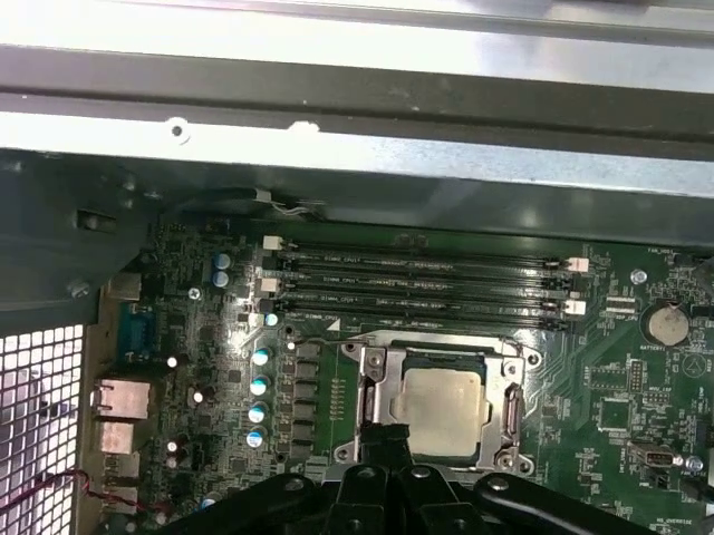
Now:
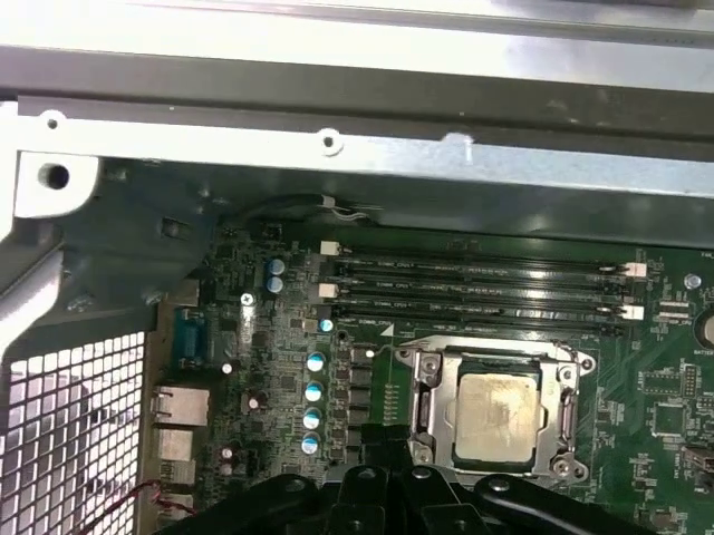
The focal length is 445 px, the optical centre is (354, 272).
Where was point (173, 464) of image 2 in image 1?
[117, 457]
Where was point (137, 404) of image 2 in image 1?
[75, 396]
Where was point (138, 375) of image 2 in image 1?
[76, 367]
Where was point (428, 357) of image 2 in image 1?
[374, 351]
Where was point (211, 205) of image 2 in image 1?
[141, 199]
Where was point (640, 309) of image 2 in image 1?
[582, 304]
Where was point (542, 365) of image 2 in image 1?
[487, 359]
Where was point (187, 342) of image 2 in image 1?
[134, 336]
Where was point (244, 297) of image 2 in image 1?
[192, 291]
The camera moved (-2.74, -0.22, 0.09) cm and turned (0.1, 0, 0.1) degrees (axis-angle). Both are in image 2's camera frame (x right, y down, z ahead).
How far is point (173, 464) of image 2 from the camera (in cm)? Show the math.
Match in image 1: (117, 457)
Lens distortion: small
With the camera's turn undone = (117, 457) rotated by (-0.1, 0, -0.1) degrees = (117, 458)
Disparity in x = 117 - 173 = -56 px
Pixels from centre = 117 - 354 = -237 px
Depth = (focal length * move right - pixels from centre * move ahead) / disparity = (445 * (-2.74) - (-237) * 0.09) / (-56) = (-1219.3 - (-21.33)) / (-56) = -1197.97 / (-56) = 21.4 cm
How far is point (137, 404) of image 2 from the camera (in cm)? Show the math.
Match in image 1: (75, 396)
Lens distortion: small
With the camera's turn undone = (75, 396) rotated by (-0.1, 0, -0.1) degrees = (75, 397)
Disparity in x = 75 - 137 = -62 px
Pixels from centre = 75 - 354 = -279 px
Depth = (focal length * move right - pixels from centre * move ahead) / disparity = (445 * (-2.74) - (-279) * 0.09) / (-62) = (-1219.3 - (-25.11)) / (-62) = -1194.19 / (-62) = 19.3 cm
